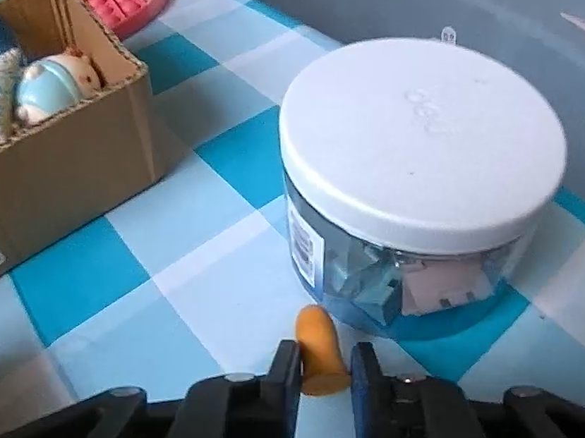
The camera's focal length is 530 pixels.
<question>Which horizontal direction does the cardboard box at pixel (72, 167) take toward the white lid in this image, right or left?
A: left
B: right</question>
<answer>B: right</answer>
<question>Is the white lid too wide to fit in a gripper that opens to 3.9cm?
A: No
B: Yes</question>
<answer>B: Yes</answer>
